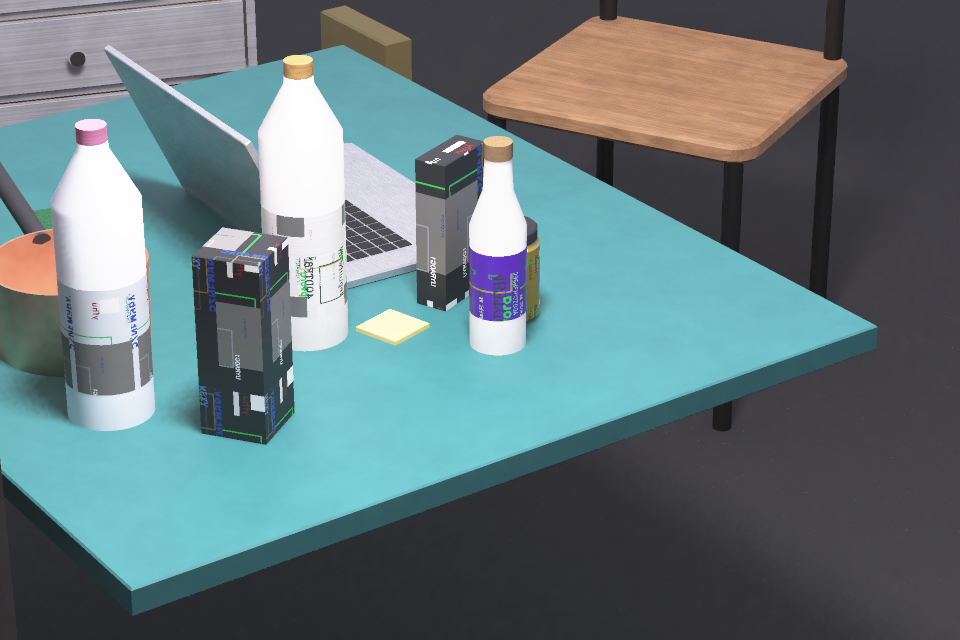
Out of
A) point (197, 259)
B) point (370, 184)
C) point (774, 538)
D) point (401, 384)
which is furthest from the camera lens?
point (774, 538)

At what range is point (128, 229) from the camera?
8.202ft

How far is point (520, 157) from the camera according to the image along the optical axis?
320.7 centimetres

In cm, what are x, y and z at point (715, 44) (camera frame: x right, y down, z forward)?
(36.5, -42.7, 400.8)

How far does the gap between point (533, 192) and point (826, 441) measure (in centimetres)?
90.4

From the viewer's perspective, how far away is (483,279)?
105.99 inches

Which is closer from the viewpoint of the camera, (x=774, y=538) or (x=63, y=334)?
(x=63, y=334)

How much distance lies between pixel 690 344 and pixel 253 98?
34.68 inches

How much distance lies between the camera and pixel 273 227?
2.684 metres

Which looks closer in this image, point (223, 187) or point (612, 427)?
point (612, 427)

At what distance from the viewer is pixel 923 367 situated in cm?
403.3

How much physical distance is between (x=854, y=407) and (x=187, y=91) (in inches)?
45.76

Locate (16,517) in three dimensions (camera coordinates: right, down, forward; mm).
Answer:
(-650, 277, 3629)

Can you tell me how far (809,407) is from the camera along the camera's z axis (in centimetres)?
391.6

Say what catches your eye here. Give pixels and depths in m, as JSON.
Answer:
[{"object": "box", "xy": [243, 335], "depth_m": 2.507}]

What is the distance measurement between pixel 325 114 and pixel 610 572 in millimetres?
1066

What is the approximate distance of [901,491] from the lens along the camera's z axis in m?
3.690

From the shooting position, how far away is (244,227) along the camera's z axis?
2.977 metres
